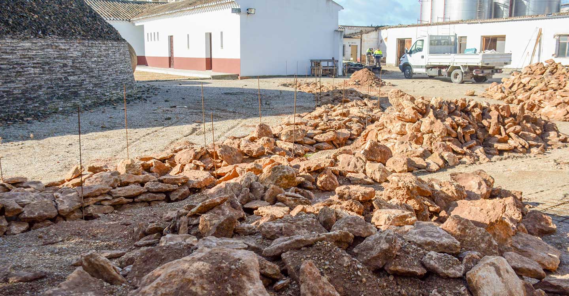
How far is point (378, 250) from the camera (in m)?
3.492
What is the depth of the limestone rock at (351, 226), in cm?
391.8
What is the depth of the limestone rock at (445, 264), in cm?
348.0
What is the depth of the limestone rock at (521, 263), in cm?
382.0
